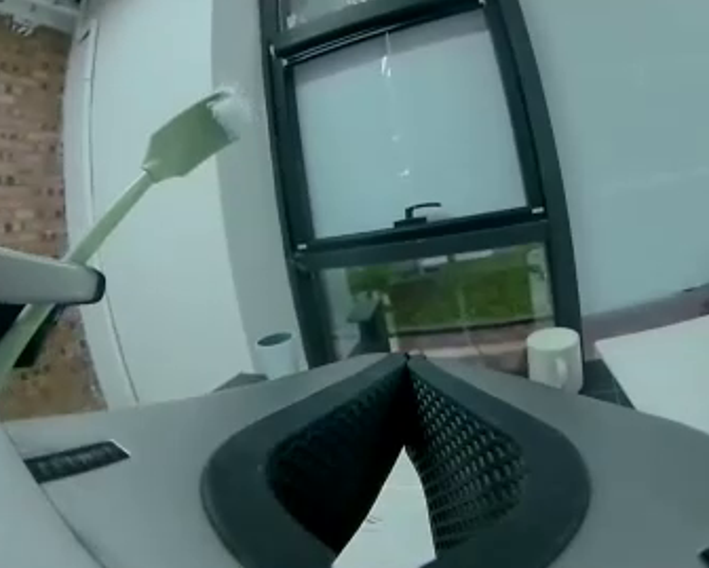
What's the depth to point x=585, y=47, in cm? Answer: 83.1 centimeters.
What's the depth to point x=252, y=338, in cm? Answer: 127.6 centimeters.
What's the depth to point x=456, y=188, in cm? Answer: 117.0 centimeters.
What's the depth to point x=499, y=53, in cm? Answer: 95.0 centimeters.
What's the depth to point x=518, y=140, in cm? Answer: 102.0 centimeters.
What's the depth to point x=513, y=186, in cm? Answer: 109.0 centimeters.
